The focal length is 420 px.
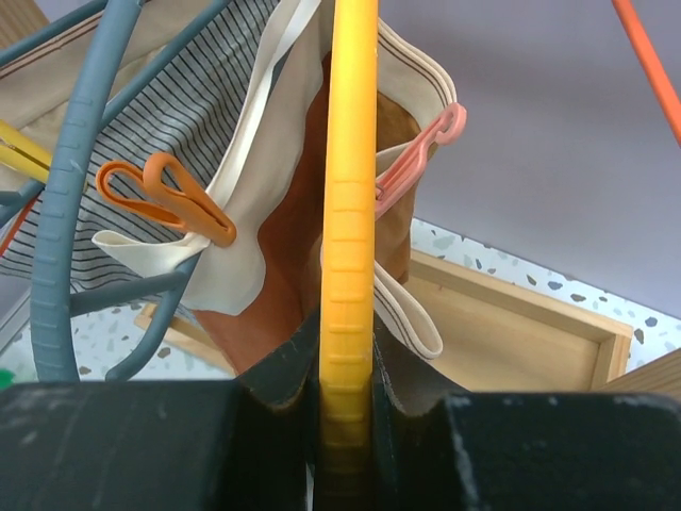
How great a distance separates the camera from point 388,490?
0.07 meters

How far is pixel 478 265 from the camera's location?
59.1cm

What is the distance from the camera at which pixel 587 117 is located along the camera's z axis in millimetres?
366

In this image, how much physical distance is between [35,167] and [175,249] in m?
0.09

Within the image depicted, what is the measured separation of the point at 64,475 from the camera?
1.18 inches

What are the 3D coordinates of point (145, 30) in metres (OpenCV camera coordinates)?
(-0.139, -0.159, 0.283)

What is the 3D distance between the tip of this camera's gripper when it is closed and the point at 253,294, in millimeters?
96

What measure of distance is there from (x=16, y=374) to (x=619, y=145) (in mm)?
792

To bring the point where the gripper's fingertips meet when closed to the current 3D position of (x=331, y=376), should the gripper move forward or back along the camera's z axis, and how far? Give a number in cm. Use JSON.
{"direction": "back", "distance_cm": 6.3}

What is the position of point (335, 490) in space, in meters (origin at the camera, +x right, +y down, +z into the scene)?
(-0.003, 0.046, 0.084)

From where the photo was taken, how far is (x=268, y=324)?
0.865 ft

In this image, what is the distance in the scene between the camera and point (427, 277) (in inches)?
22.61

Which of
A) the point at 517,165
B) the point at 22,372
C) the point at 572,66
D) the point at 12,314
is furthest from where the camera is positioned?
the point at 12,314

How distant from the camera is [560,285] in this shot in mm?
568

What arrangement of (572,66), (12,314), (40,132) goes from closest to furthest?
1. (40,132)
2. (572,66)
3. (12,314)

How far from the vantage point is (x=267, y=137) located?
21.7 centimetres

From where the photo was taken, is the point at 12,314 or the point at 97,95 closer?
the point at 97,95

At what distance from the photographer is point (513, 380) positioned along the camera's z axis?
1.687 ft

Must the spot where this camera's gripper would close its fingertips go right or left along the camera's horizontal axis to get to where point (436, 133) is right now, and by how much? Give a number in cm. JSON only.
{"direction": "right", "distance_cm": 3.6}

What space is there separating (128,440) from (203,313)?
21.4cm

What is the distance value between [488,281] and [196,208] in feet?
1.42

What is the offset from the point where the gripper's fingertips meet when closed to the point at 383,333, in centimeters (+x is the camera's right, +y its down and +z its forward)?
(1.1, 0.1, -3.8)

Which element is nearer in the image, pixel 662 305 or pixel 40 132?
pixel 40 132

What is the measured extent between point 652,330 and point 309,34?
1.810 feet

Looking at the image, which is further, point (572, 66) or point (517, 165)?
point (517, 165)

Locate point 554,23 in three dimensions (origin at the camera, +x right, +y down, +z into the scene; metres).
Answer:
(0.156, -0.180, 0.313)

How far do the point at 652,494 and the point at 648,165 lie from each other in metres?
0.44
